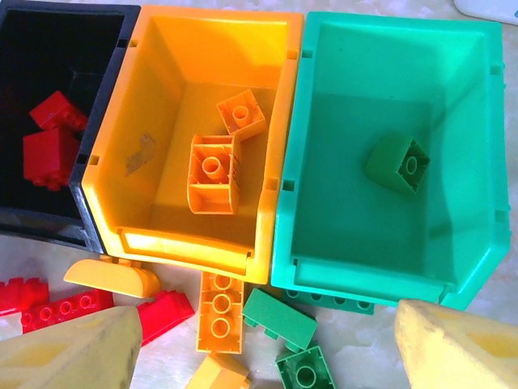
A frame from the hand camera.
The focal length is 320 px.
- Would 20 cm of travel straight ahead put the fingertips further forward than the green brick at pixel <283, 322>?
a) No b) Yes
- b
- Tell me: which way should the gripper move sideways to avoid the black container at pixel <65, 48>, left or right?
a) right b) left
- a
- in the picture, is the black container at pixel <65, 48> down or up relative to the green brick at pixel <283, 322>?
a) up b) down
- a
- What vertical direction in the picture is the green container at pixel <360, 237> from the orange container at pixel <191, 58>, up or down?
a) up b) down
- b
- Seen in the photo, is the orange container at pixel <191, 58> positioned left or right of the green brick at pixel <283, 322>?
a) right b) left
- b
- State whether the black container at pixel <65, 48> lies to the right or left of the green container at pixel <360, 237> as seen in the image.
a) right b) left
- b
